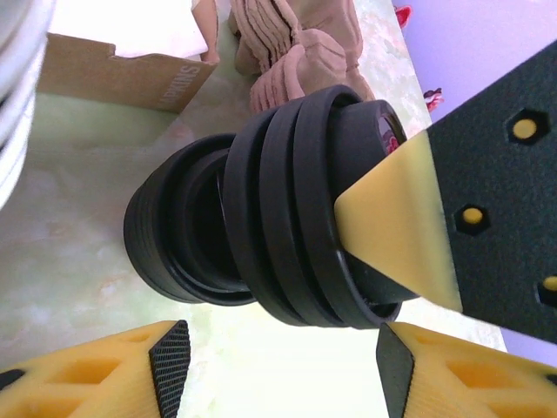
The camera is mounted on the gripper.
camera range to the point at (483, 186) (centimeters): 6
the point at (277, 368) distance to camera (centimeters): 23
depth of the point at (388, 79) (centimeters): 48
